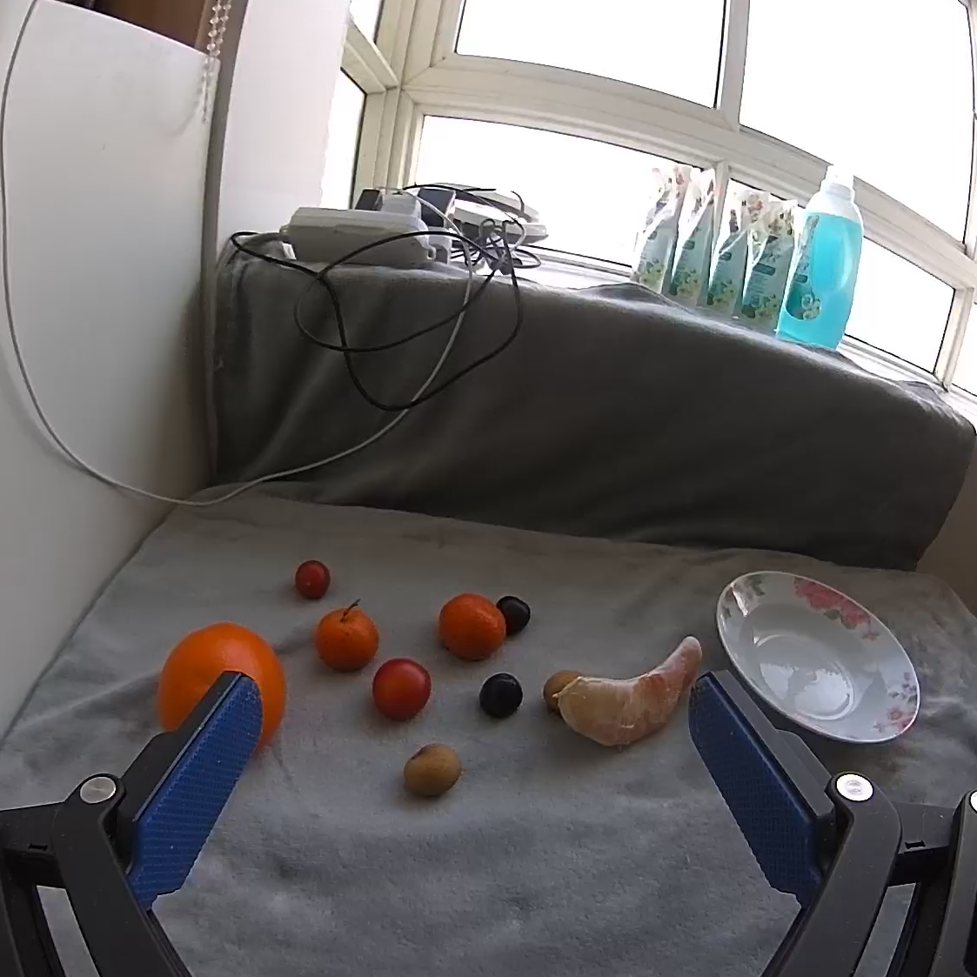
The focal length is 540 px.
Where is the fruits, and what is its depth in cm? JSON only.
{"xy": [400, 685], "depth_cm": 27.3}
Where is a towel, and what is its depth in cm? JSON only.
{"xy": [574, 859], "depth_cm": 21.0}
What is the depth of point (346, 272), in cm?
39.5
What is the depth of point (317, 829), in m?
0.21
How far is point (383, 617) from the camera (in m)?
0.34
